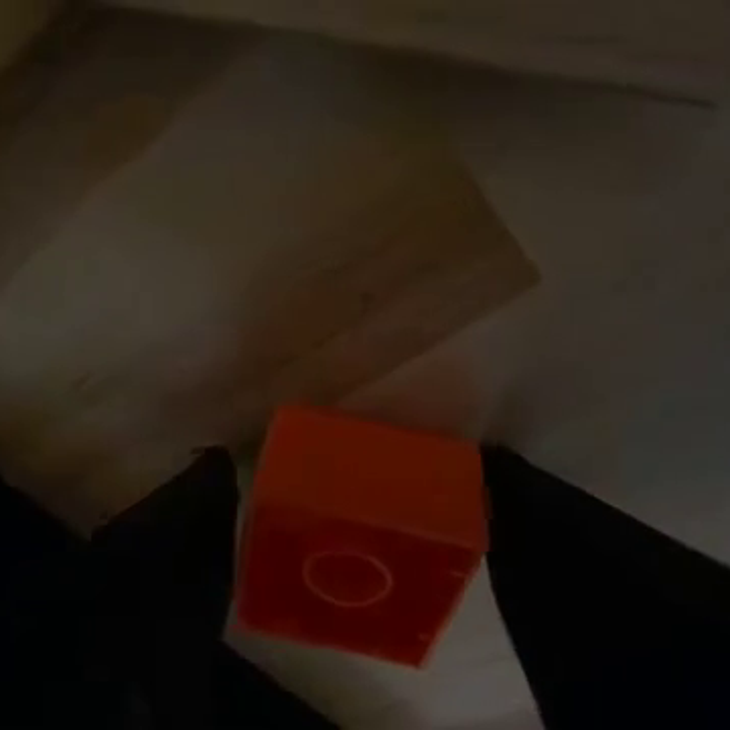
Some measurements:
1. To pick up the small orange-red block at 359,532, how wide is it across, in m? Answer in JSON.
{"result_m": 0.032}
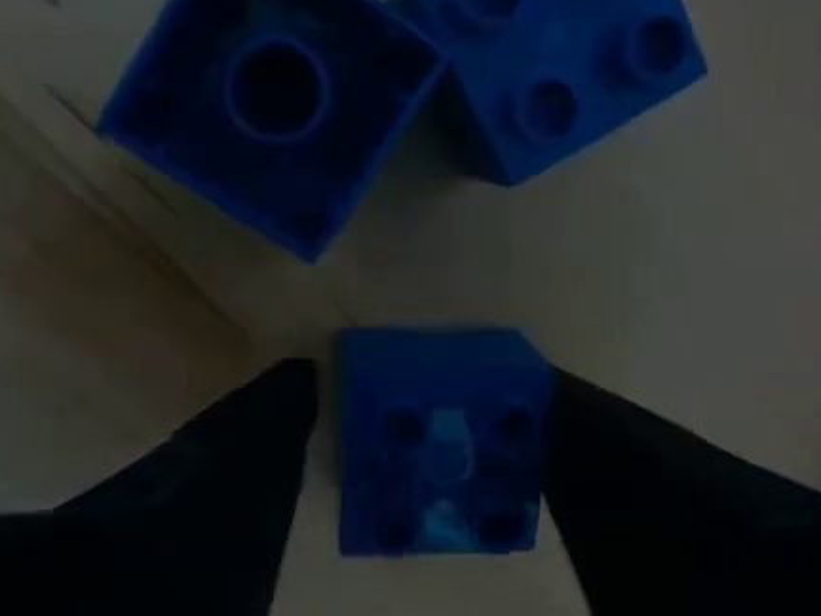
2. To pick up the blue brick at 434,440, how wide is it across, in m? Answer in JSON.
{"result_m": 0.029}
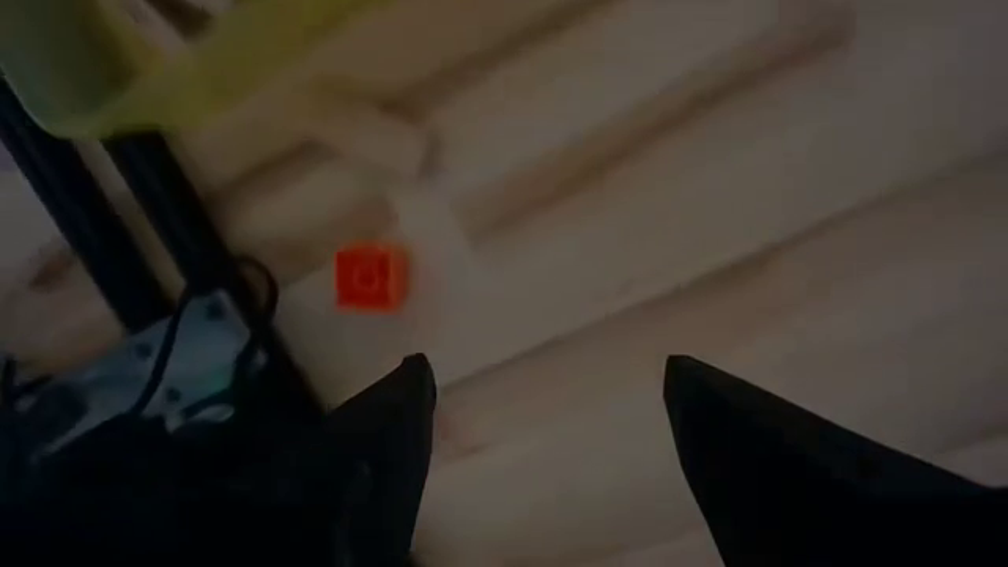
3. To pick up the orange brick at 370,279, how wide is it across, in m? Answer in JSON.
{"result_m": 0.039}
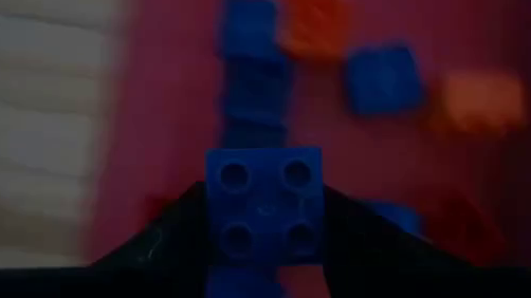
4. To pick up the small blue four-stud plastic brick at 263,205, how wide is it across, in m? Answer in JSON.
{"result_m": 0.029}
